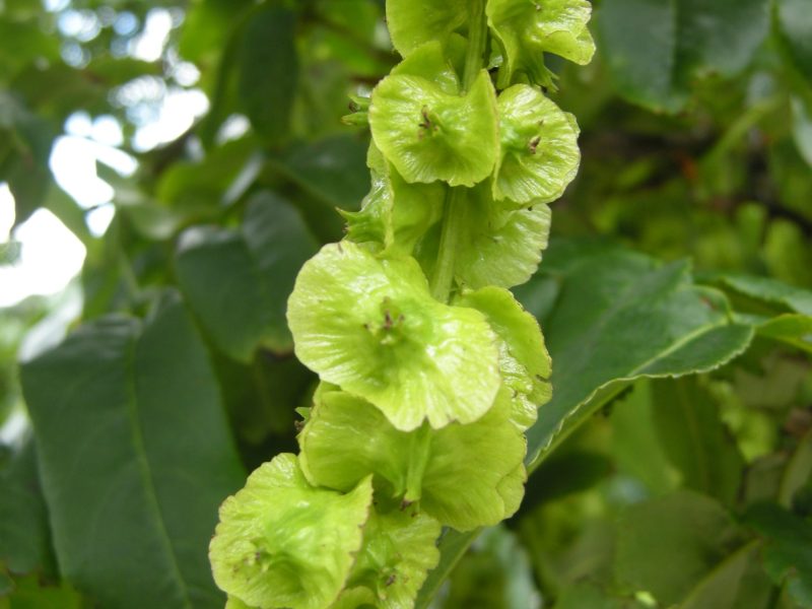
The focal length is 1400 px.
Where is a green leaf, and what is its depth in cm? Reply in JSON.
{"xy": [620, 329], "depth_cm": 18.0}
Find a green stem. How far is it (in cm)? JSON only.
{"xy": [449, 243], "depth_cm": 14.0}
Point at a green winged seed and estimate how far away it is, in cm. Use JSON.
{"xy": [418, 460], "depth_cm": 12.8}
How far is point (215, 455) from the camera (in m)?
0.18
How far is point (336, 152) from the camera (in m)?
0.23
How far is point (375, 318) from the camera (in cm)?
12.9
